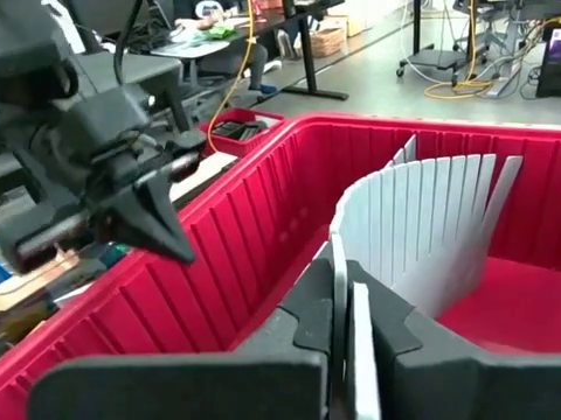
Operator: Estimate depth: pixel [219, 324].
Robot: 0.417 metres
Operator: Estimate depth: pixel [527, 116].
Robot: 2.514 metres
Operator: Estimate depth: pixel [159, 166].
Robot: 0.328 metres
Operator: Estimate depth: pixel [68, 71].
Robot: 0.286 metres
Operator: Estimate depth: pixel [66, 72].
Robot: 0.286 metres
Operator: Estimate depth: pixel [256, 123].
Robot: 2.695 metres
